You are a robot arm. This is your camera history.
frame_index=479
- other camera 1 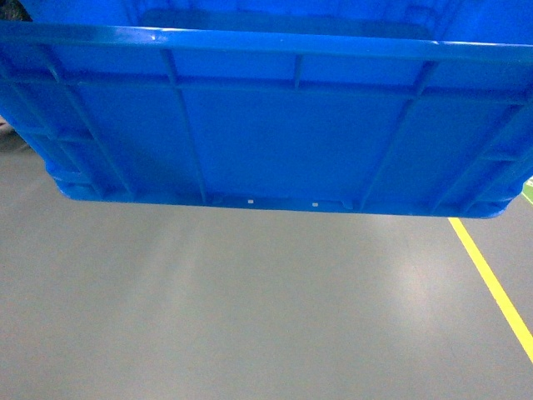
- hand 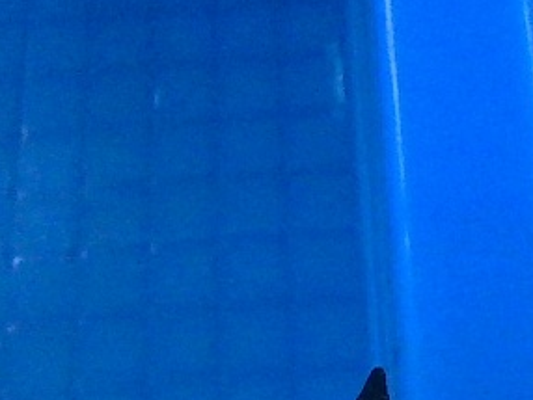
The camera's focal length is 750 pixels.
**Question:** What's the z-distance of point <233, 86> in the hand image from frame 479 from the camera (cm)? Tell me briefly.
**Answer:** That's 25.6 cm.

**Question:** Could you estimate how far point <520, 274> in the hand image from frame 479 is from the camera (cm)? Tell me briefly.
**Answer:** 6.5 cm from the camera.

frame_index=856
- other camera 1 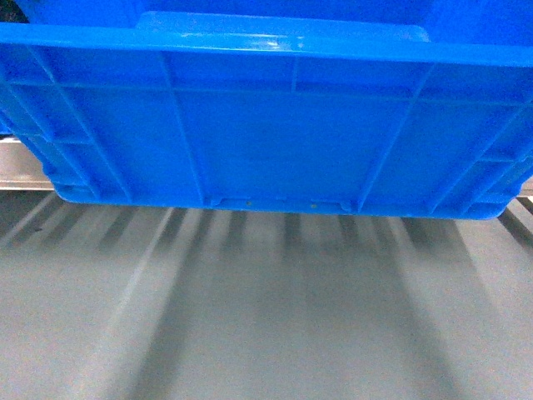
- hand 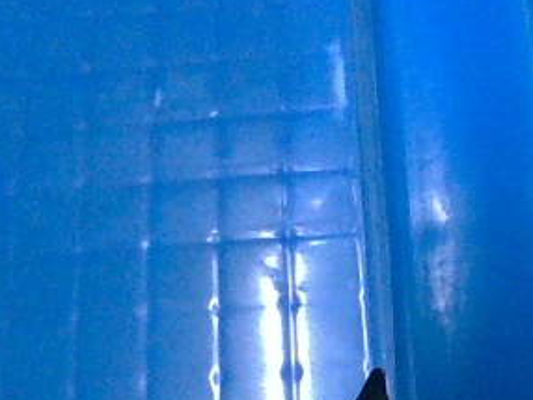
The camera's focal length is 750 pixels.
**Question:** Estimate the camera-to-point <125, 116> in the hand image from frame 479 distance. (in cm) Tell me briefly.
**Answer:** 25.9 cm or so.

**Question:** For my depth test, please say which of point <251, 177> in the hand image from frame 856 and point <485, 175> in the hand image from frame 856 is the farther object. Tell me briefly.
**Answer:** Point <251, 177> in the hand image from frame 856, it's more distant.

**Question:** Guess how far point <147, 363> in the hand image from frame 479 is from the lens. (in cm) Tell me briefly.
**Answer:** Somewhere near 23.1 cm.

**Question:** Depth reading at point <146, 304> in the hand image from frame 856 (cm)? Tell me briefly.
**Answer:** 23.3 cm, roughly.

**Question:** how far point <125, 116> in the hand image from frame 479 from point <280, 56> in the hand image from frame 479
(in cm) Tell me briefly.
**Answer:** It's about 5.5 cm.

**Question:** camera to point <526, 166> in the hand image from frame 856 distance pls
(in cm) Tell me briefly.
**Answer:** 6.9 cm.

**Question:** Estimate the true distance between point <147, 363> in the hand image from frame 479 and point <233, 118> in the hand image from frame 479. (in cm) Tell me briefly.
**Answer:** Looks like 8.3 cm.

